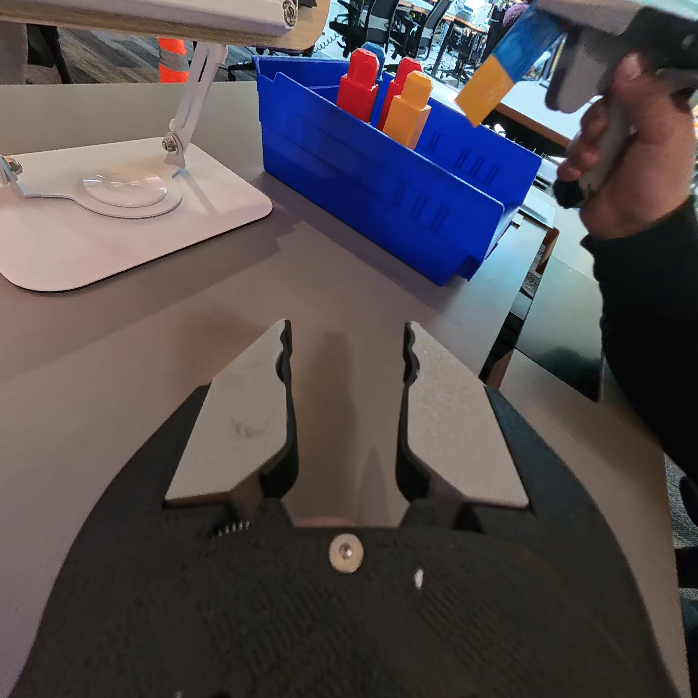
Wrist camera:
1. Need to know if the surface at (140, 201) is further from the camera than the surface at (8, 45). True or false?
False.
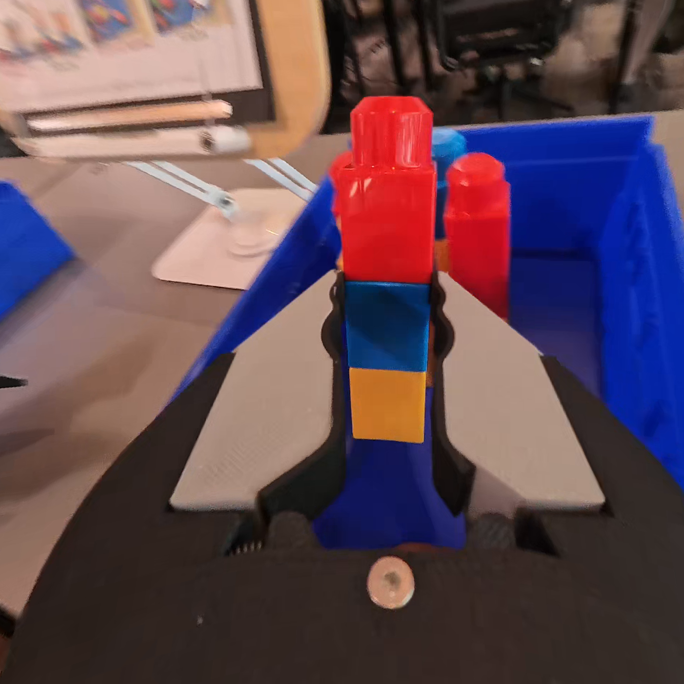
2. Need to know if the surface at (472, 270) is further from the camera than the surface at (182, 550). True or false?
True.
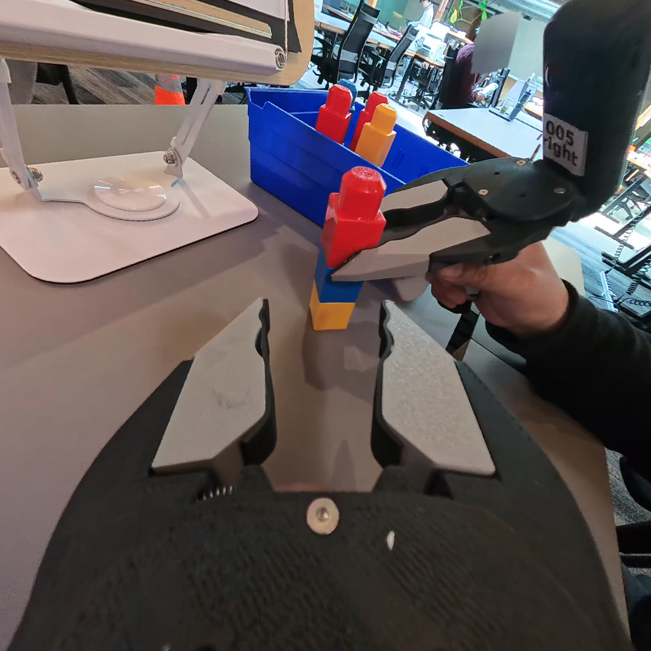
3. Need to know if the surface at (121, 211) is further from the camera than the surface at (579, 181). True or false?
True.
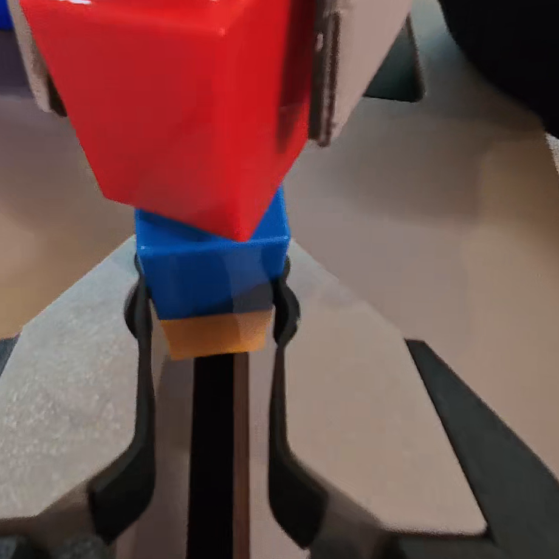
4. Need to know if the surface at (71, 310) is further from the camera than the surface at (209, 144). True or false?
True.
